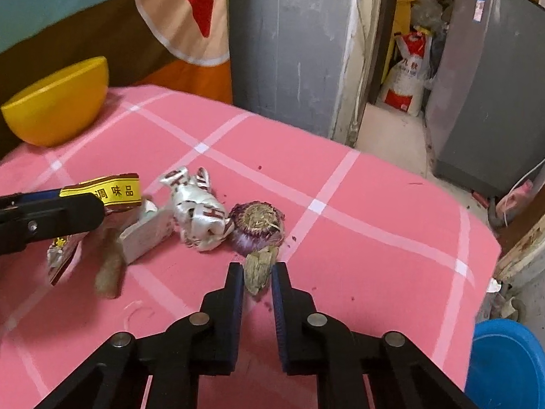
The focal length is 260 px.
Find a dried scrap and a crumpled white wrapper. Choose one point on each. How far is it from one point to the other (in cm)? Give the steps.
Dried scrap: pixel (259, 268), depth ≈ 12.3 cm
Crumpled white wrapper: pixel (196, 212), depth ≈ 12.6 cm
Gap in the image plane ≈ 4.2 cm
Depth gap = 12.6 − 12.3 = 0.3 cm
Total distance = √(gap in the image plane² + depth gap²) = √(4.2² + 0.3²) = 4.2 cm
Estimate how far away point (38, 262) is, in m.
0.131
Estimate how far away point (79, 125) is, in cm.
21.2
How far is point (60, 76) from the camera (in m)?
0.231
